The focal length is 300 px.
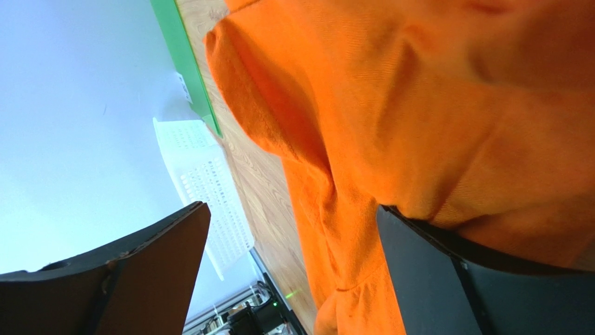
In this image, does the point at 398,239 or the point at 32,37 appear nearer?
the point at 398,239

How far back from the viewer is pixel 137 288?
0.081 m

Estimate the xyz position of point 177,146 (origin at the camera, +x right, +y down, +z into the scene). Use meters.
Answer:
(-0.222, -0.038, 0.574)

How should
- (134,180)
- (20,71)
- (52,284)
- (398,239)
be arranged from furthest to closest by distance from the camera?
(134,180), (20,71), (398,239), (52,284)

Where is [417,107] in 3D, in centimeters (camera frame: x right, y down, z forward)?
(4.0, -1.9, 9.7)

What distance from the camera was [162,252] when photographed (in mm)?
96

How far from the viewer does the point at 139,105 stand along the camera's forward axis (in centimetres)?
69.1

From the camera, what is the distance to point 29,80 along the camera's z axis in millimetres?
582

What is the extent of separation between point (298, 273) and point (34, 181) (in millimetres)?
629

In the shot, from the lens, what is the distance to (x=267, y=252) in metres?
0.622

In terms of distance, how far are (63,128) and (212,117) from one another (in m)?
0.358

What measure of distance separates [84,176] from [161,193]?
7.01 inches

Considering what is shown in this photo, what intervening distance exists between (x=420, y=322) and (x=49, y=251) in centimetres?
90.8

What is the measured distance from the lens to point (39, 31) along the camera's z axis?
1.843ft

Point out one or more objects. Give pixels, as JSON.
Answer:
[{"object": "orange cloth", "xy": [453, 105]}]

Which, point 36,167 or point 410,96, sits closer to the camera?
point 410,96

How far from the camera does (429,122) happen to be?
3.76 inches

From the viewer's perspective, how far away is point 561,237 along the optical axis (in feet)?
0.255
